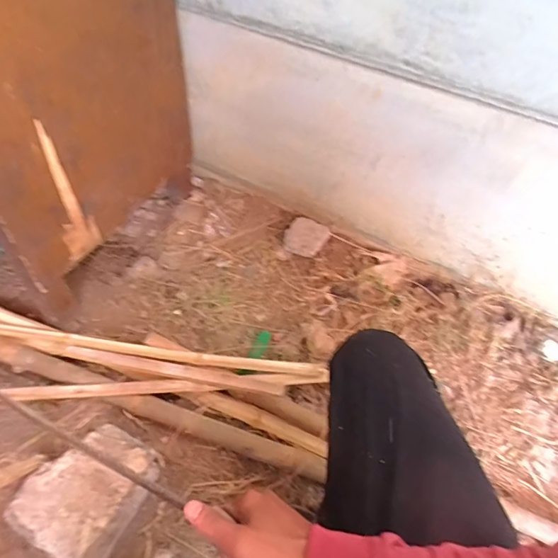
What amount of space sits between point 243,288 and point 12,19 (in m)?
0.625

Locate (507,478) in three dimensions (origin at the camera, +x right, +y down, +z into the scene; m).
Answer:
(0.424, 0.370, 0.784)

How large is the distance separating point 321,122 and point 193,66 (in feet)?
1.101

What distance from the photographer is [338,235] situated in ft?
3.584

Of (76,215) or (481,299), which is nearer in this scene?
(76,215)

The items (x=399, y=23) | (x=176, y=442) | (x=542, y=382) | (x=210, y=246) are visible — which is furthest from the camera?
(x=210, y=246)

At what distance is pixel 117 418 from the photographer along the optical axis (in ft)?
2.633

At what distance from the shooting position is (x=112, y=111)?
2.702ft

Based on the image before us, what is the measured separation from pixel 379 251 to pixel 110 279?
657mm

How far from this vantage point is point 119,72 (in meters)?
0.807

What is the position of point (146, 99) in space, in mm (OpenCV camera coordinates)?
(-286, -388, 914)

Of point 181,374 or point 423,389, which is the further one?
point 181,374

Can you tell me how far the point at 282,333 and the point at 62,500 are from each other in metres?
0.487

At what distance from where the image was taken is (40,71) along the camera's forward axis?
63.1 centimetres

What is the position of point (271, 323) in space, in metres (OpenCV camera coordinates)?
(-0.016, 0.098, 0.936)

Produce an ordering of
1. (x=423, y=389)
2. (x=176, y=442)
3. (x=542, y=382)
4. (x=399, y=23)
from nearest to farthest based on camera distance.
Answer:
(x=423, y=389) → (x=399, y=23) → (x=176, y=442) → (x=542, y=382)

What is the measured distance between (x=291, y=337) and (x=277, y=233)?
30.8 cm

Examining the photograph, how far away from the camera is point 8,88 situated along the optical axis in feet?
1.967

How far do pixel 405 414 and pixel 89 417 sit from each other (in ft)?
1.990

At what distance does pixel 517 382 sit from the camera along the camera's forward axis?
2.851 ft

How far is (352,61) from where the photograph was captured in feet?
2.564

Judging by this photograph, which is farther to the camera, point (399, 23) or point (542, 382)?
point (542, 382)

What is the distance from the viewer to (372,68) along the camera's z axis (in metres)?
0.769
